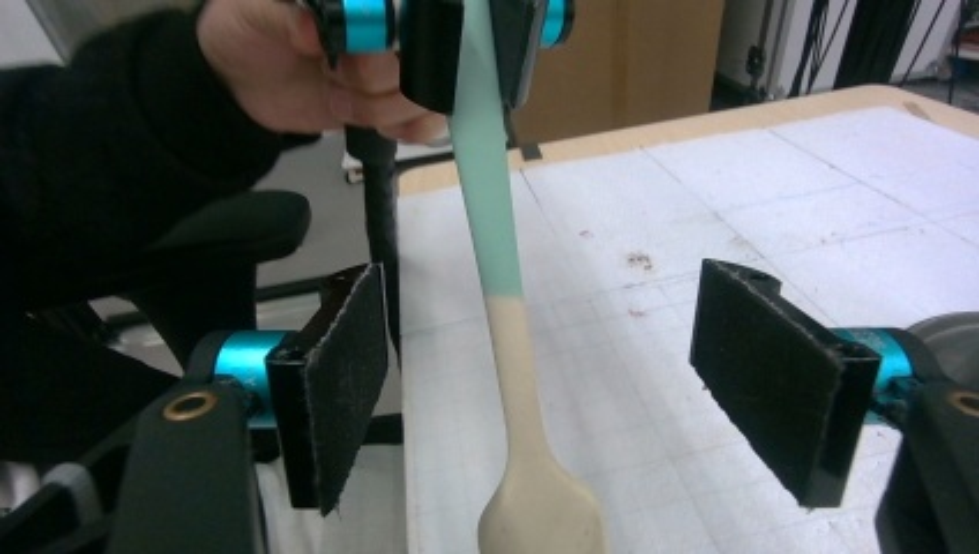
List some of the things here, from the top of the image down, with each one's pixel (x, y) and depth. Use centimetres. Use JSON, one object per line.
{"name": "brown cardboard box", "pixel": [624, 63], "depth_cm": 177.9}
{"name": "black office chair", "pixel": [213, 255], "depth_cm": 37.0}

